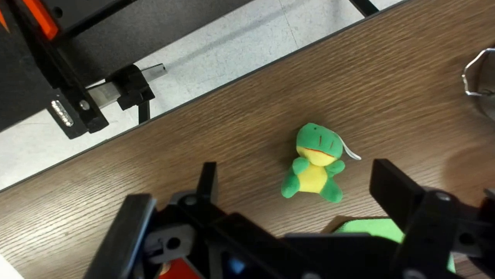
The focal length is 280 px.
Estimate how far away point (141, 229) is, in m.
0.097
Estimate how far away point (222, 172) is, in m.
0.275
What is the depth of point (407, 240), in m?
0.085
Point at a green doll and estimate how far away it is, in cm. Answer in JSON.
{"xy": [320, 144], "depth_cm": 23.2}
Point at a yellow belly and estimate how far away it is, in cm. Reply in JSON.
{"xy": [313, 176], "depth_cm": 24.4}
